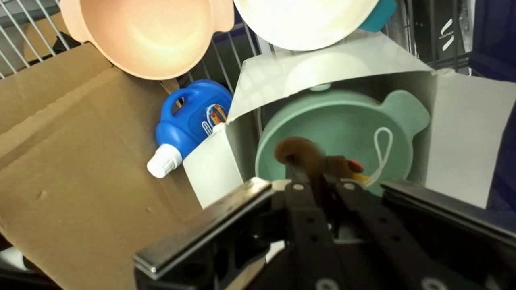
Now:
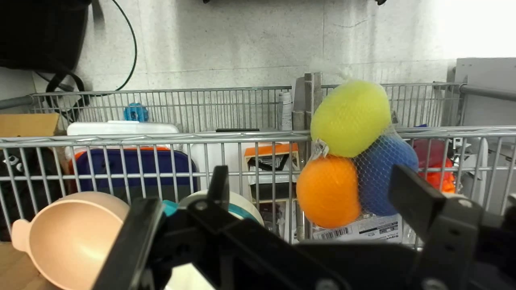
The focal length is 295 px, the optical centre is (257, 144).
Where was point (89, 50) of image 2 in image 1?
out of view
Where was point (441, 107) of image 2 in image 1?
out of view
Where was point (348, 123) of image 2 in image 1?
out of view
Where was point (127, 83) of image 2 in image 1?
out of view
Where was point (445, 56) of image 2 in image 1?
out of view
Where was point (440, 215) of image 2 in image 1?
on the gripper
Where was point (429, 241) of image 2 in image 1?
on the gripper
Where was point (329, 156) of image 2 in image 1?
out of view
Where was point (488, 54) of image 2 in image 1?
out of view
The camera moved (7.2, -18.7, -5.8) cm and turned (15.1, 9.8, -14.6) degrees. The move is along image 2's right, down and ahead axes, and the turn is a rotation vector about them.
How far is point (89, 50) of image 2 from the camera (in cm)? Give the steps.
In image 1: out of view, so can't triangulate
Depth by eye ≈ 101.0 cm
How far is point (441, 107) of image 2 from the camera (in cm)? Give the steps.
In image 1: out of view, so can't triangulate
Depth by eye ≈ 95.6 cm
